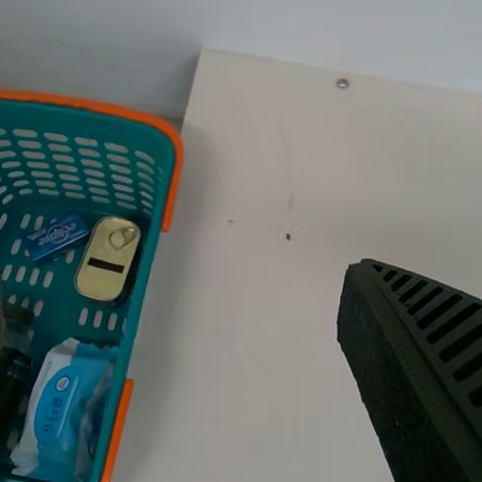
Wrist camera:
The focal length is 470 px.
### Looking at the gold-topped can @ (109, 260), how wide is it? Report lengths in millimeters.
56

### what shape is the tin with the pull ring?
Rectangular with rounded corners

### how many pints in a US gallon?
There are 8 US pints in a US gallon.

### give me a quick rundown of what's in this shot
A teal basket with orange trim holds a gold tin, a small blue pack, a blue-and-white packet and a dark bottle-like item, beside a mostly bare white surface with a black gripper part at the right.

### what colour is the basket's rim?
Orange

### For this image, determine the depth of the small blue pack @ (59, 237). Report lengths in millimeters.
581

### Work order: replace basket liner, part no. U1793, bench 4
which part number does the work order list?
U1793

